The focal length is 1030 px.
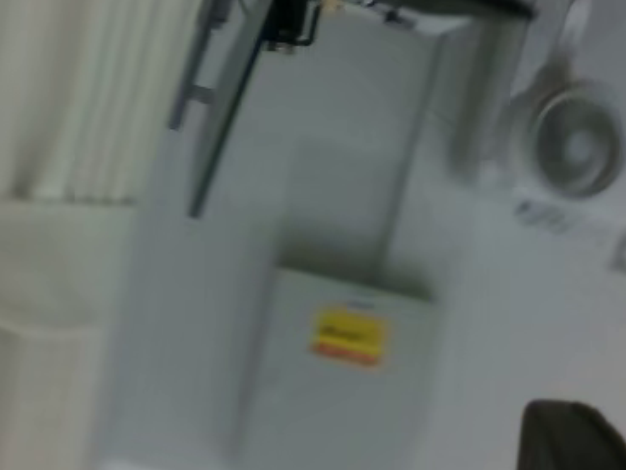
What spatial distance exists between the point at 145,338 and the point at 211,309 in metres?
0.237

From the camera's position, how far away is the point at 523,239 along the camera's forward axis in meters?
3.334

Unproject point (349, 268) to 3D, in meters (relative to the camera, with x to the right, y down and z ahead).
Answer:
(0.116, 0.106, 3.329)

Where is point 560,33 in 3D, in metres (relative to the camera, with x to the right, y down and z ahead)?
(0.693, -0.570, 2.976)

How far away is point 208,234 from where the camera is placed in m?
3.304

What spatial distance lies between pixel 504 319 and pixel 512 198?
0.384m

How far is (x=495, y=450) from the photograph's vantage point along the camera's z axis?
340.9 cm

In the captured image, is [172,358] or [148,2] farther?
[172,358]

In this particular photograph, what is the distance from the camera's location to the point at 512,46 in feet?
10.158

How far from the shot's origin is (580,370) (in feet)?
11.107

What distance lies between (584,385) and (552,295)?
30.7 centimetres

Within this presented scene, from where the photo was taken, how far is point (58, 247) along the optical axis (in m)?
0.790

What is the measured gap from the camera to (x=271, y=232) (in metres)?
3.311

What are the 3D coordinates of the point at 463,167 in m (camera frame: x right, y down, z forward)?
(0.472, -0.213, 3.307)

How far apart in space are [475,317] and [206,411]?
91.2 cm

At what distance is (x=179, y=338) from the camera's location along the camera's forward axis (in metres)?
3.345

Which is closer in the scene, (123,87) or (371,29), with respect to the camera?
(123,87)

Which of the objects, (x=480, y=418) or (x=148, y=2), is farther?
(x=480, y=418)

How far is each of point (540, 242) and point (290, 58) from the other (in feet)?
3.200

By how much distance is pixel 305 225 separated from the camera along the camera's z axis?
10.867 feet

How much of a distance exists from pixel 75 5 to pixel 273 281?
8.579ft
